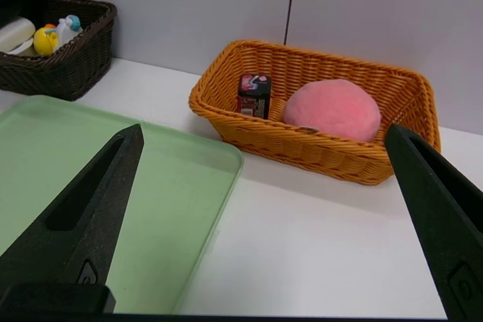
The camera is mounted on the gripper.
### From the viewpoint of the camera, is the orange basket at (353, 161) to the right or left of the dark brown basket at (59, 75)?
Right.

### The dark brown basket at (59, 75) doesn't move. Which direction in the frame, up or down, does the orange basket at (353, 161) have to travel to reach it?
Up.

